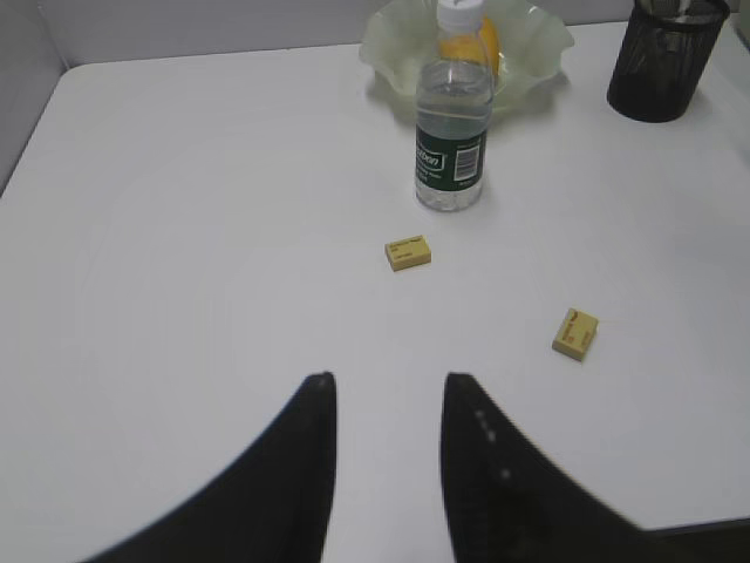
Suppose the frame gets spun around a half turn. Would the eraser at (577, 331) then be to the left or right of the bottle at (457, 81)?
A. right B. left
B
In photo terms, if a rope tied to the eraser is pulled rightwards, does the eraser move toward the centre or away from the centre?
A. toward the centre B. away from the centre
B
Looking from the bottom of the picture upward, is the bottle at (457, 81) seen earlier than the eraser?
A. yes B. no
B
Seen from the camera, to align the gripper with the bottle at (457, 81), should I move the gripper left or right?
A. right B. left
A
